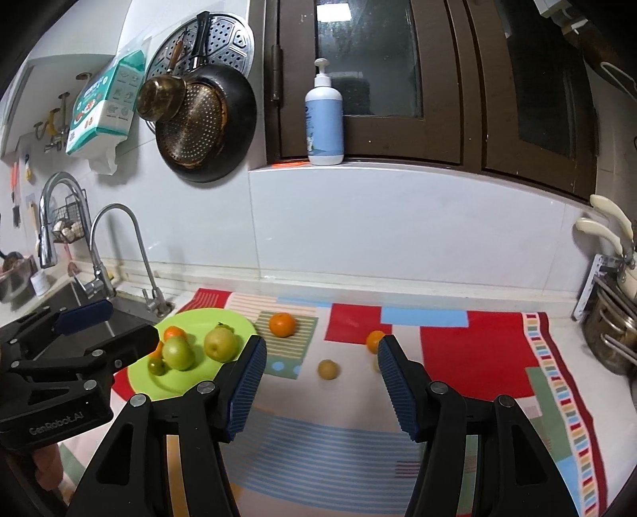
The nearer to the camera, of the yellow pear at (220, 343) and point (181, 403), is point (181, 403).
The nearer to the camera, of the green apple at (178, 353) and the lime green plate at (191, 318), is the green apple.
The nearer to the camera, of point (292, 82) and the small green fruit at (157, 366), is the small green fruit at (157, 366).
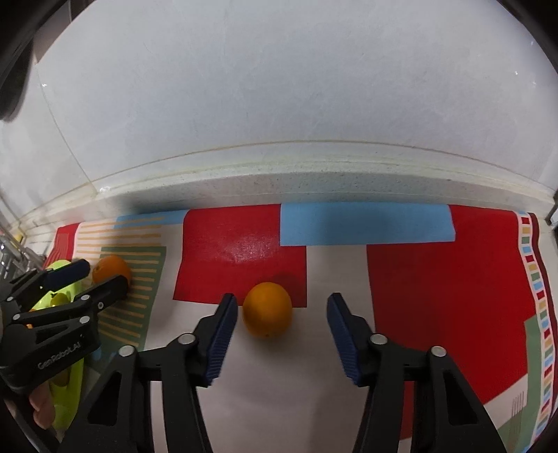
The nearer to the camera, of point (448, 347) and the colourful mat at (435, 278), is point (448, 347).
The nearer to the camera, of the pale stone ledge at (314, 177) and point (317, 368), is point (317, 368).
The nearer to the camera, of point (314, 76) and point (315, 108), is point (314, 76).
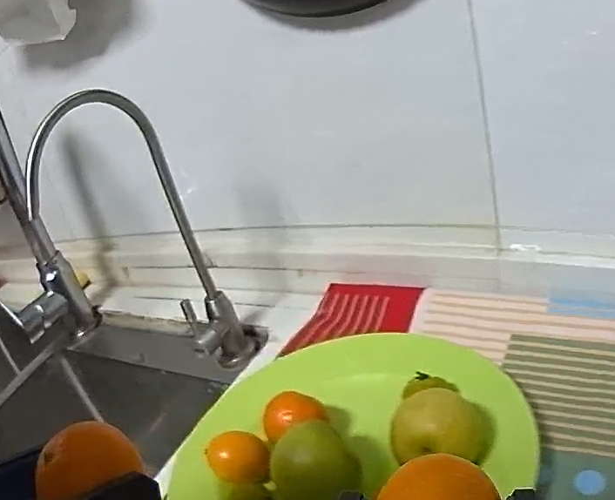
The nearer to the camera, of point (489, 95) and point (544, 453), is point (544, 453).
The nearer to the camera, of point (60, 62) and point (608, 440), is point (608, 440).
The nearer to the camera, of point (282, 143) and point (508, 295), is point (508, 295).
